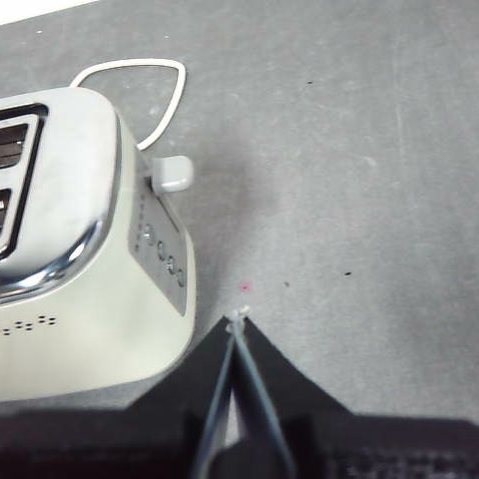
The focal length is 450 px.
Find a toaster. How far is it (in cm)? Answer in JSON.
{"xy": [56, 256], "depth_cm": 22.1}
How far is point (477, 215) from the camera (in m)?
0.383
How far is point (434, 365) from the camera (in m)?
0.329
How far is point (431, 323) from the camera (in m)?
0.345
